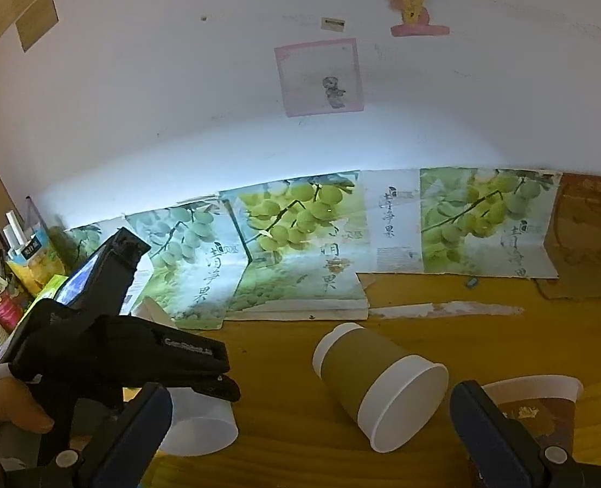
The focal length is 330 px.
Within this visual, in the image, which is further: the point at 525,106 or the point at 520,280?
the point at 520,280

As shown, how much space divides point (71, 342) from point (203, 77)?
0.26 m

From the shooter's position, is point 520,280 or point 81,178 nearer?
point 520,280

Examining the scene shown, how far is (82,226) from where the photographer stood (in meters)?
0.43

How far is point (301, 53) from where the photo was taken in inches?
10.25

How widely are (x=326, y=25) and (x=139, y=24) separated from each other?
18.4 cm

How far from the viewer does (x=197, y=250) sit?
422 mm

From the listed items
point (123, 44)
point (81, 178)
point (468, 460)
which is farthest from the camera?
point (81, 178)

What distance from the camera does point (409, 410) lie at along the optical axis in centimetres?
19.1

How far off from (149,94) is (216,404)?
303 mm

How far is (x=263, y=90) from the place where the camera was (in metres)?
0.29

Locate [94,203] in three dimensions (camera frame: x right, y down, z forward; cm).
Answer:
(-28.5, -6.5, 40.1)

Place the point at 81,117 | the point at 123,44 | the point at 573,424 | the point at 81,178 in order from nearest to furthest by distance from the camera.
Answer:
the point at 573,424, the point at 123,44, the point at 81,117, the point at 81,178

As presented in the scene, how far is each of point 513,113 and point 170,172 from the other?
35.9 centimetres

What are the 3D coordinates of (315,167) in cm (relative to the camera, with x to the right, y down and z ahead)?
(1.5, -7.6, 32.6)

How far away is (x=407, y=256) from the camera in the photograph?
1.170ft

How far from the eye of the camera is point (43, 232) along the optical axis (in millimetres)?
408

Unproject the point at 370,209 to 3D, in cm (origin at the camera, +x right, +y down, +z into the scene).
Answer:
(7.3, -3.7, 34.4)

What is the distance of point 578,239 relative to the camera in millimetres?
294

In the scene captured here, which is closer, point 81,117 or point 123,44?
point 123,44

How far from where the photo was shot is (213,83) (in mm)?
289

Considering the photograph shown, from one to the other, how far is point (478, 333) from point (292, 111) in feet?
0.86

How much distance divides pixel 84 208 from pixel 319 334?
0.37 meters
